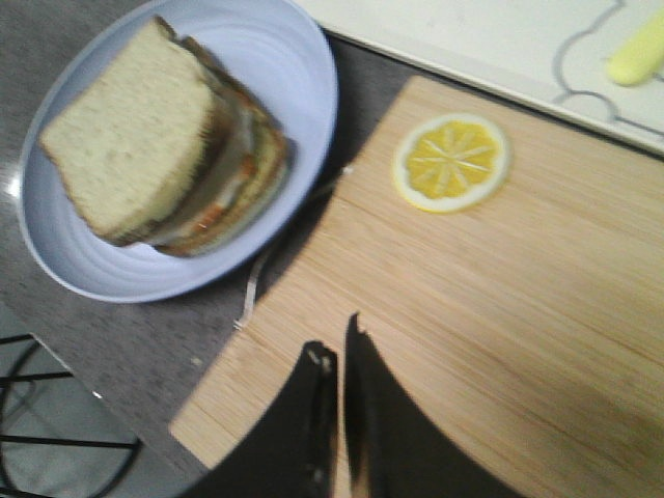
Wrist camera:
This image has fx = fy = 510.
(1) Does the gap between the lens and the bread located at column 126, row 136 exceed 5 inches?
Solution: yep
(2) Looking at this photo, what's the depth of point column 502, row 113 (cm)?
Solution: Approximately 27 centimetres.
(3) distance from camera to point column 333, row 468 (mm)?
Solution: Its depth is about 104 millimetres.
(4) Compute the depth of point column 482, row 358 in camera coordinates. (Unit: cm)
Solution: 24 centimetres or so.
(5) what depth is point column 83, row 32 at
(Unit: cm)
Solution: It's roughly 42 centimetres from the lens.
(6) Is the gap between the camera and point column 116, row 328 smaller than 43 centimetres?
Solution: yep
